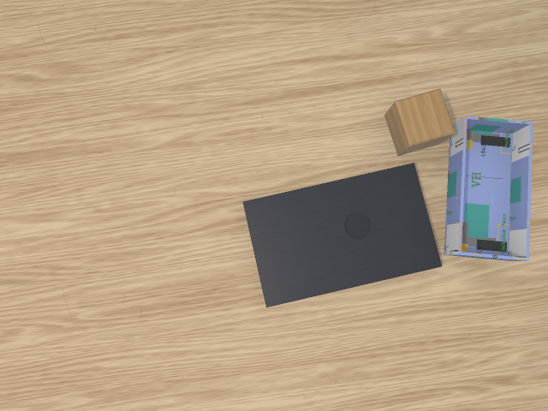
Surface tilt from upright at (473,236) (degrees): 90
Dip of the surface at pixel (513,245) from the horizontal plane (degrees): 90
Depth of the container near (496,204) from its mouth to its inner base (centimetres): 3.1
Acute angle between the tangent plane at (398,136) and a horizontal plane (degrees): 90
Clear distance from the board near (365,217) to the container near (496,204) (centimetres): 0.8
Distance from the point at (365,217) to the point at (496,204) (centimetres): 12.8
